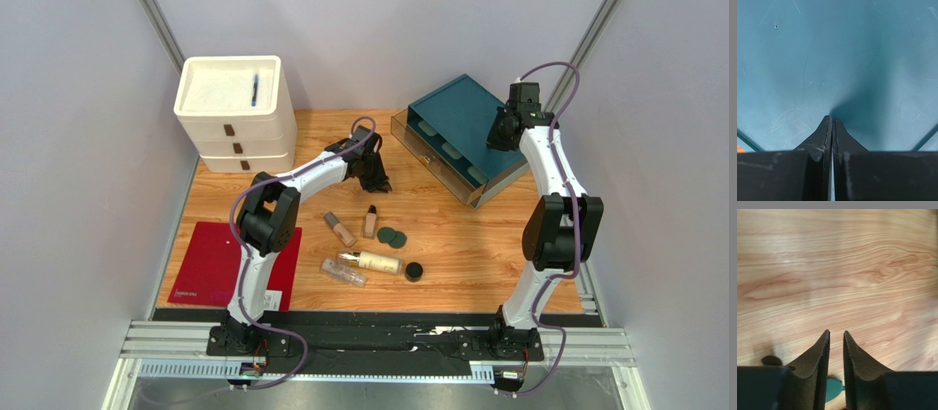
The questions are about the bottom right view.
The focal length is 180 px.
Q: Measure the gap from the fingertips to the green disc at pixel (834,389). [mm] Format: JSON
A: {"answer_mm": 136}
